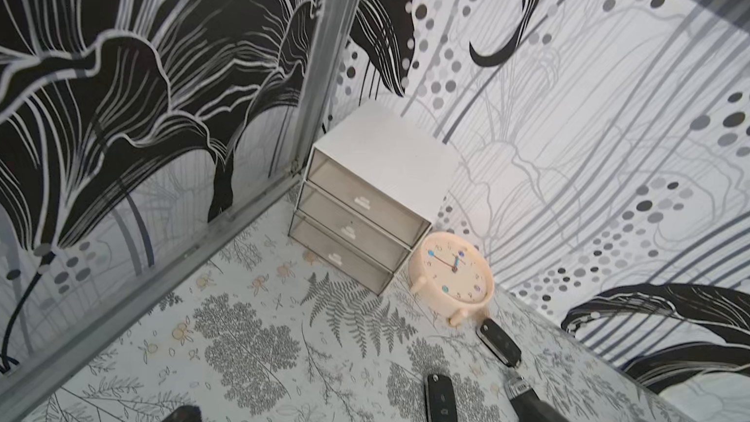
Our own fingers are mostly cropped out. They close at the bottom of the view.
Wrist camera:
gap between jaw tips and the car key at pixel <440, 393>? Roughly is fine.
0.33 m.
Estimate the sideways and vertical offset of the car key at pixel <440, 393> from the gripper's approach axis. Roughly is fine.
0.10 m right, 0.24 m down.
